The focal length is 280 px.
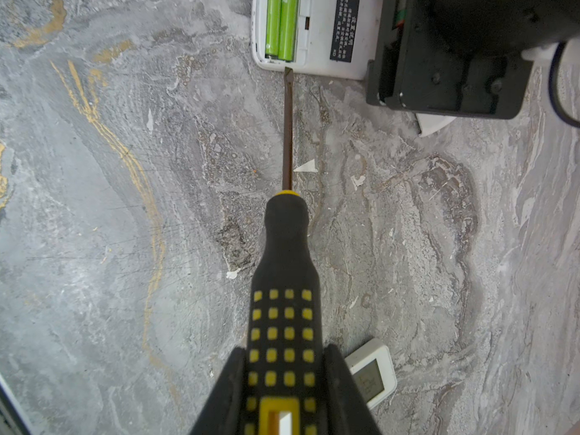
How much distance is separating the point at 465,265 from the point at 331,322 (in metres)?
0.17

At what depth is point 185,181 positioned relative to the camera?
0.18m

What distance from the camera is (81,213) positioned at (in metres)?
0.16

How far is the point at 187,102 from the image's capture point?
17.2cm

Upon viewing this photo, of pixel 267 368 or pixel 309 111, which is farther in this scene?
pixel 309 111

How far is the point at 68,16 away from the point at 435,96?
192mm

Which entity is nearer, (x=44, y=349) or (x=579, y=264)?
(x=44, y=349)

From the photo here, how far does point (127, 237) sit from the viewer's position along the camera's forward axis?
0.17 m

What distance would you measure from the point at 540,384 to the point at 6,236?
63.4 cm

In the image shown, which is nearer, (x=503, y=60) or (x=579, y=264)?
(x=503, y=60)

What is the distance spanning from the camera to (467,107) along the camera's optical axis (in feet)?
0.44

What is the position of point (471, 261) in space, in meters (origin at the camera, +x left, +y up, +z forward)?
(-0.198, -0.044, 0.317)

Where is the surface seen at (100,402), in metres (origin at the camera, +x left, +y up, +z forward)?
(0.126, -0.115, 0.189)

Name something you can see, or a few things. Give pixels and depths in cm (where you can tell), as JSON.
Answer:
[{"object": "white remote control", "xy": [324, 20], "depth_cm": 17.8}, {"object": "display", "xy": [372, 374], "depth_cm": 26.6}, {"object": "screwdriver", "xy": [285, 259]}]

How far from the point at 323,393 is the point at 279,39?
0.18 meters

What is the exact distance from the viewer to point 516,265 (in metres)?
0.35

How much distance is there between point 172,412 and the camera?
21.2cm

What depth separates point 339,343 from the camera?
26.4 cm
